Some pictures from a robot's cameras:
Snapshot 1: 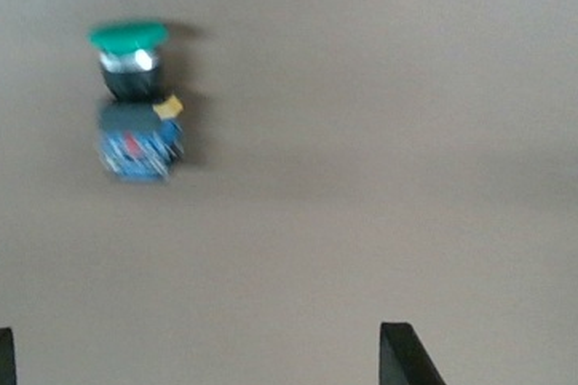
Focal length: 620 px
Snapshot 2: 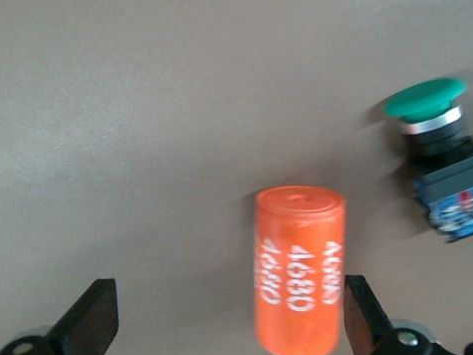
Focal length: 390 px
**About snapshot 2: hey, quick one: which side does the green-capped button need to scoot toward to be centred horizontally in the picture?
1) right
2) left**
2) left

